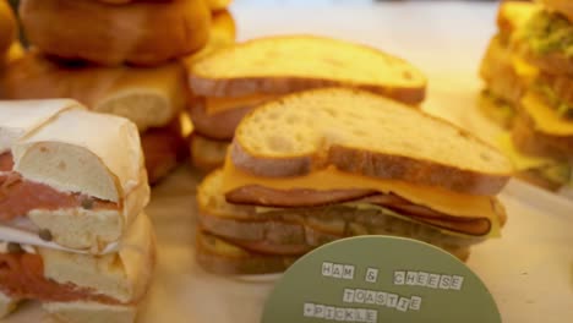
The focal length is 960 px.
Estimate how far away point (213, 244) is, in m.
0.45
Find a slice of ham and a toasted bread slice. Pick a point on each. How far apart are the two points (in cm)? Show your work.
Slice of ham: at (358, 197), depth ≈ 42.8 cm
Toasted bread slice: at (365, 142), depth ≈ 43.8 cm
Difference in the image plane ≈ 2.5 cm
Depth difference = 43.8 - 42.8 = 1.0 cm
Total distance = sqrt(difference in the image plane^2 + depth difference^2) = sqrt(2.5^2 + 1.0^2) = 2.7 cm
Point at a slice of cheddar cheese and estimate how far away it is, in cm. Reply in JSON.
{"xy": [370, 184], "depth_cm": 42.9}
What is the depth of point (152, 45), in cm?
48.7
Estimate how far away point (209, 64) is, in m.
0.52
